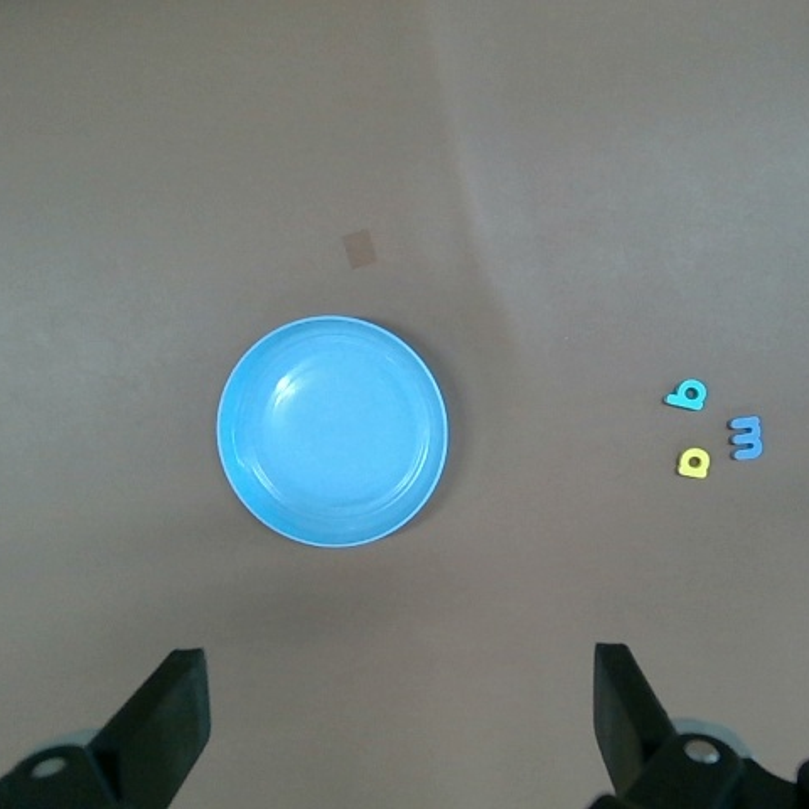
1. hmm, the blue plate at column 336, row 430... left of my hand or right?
I'm going with left.
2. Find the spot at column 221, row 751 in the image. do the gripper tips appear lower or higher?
The gripper tips are higher in the image.
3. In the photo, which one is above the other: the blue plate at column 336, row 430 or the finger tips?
In the photo, the blue plate at column 336, row 430 is above the finger tips.
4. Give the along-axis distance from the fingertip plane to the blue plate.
Close to 412 mm.
